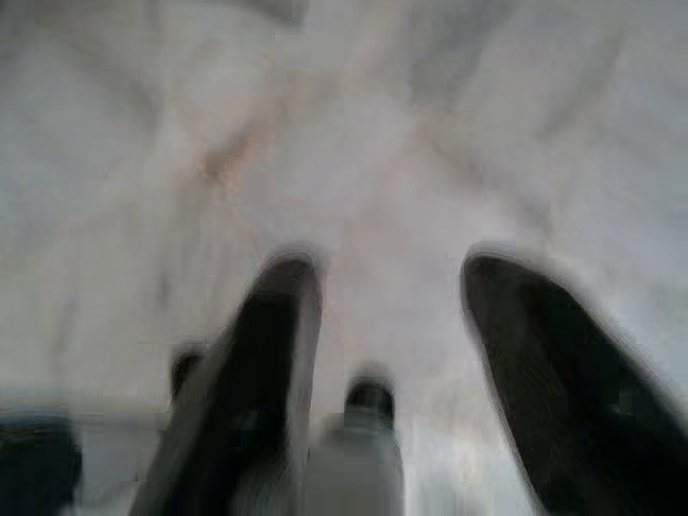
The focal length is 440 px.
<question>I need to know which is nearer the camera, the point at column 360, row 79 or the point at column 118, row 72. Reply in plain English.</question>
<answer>Looking at the point at column 360, row 79 and the point at column 118, row 72, the camera sits closer to the point at column 360, row 79.</answer>
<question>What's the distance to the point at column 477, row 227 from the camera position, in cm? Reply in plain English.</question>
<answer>From where the picture was taken, the point at column 477, row 227 is about 66 centimeters away.</answer>
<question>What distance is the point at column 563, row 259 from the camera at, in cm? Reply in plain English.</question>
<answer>The point at column 563, row 259 appears at a camera distance of 64 centimeters.</answer>
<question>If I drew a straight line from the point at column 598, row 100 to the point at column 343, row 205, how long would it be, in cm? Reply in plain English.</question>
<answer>Measured point to point, the point at column 598, row 100 and the point at column 343, row 205 are 43 centimeters apart.</answer>
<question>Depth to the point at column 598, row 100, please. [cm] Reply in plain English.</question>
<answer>Seen from the camera, the point at column 598, row 100 lies at a depth of 69 centimeters.</answer>
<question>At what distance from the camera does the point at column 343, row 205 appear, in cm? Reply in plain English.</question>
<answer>From the lens, the point at column 343, row 205 is about 69 centimeters away.</answer>
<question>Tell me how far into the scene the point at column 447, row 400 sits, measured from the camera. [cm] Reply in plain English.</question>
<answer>Along the camera's viewing axis, the point at column 447, row 400 is 62 centimeters out.</answer>
